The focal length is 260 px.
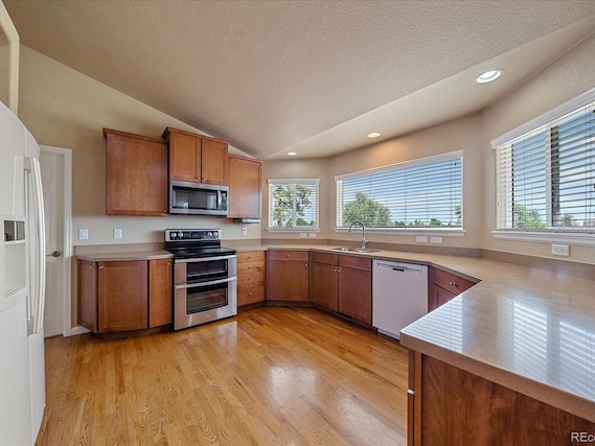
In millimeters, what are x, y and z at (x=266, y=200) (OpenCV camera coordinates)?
(-524, -387, 4427)

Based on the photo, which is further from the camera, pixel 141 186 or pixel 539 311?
pixel 141 186

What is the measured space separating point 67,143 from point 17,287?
2.46 metres

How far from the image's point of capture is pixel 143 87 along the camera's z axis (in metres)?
3.01

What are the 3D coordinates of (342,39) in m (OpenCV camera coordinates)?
(0.30, -1.22, 1.72)

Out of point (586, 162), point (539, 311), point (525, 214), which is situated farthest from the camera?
point (525, 214)

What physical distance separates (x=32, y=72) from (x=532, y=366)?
4.43m

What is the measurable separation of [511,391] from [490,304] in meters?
0.54

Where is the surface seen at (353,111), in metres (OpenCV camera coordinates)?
(0.57, -1.11, 2.56)

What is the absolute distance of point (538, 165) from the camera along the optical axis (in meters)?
1.99

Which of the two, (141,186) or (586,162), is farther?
(141,186)

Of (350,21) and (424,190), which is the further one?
(424,190)

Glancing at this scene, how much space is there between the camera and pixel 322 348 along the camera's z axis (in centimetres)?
254

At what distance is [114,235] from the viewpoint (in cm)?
316

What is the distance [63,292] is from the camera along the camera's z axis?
9.54 ft

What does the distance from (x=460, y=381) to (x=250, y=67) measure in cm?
248

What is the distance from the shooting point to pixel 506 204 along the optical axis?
2324mm

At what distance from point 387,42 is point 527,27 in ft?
2.47

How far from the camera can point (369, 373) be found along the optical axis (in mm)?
2102

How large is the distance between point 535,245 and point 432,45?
165cm

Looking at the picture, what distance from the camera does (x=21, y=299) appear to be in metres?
1.19

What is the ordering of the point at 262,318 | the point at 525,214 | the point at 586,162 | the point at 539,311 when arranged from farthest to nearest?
the point at 262,318
the point at 525,214
the point at 586,162
the point at 539,311

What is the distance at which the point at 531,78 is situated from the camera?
1960mm
